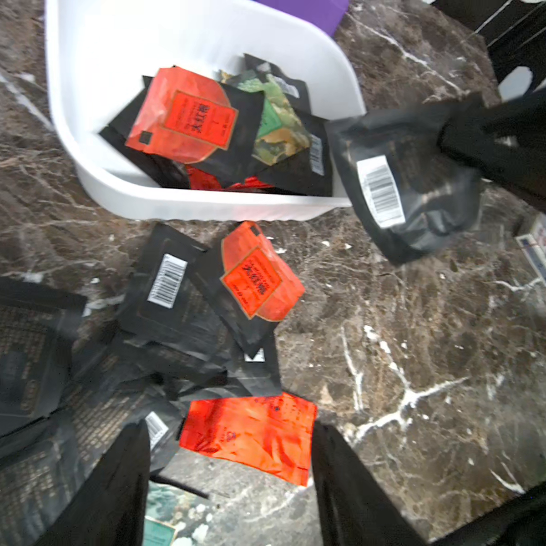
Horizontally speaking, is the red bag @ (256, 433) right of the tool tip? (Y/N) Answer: Y
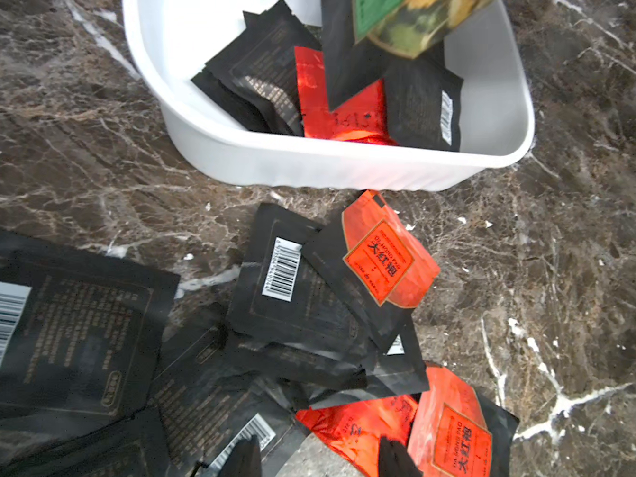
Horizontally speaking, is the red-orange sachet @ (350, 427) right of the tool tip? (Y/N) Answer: Y
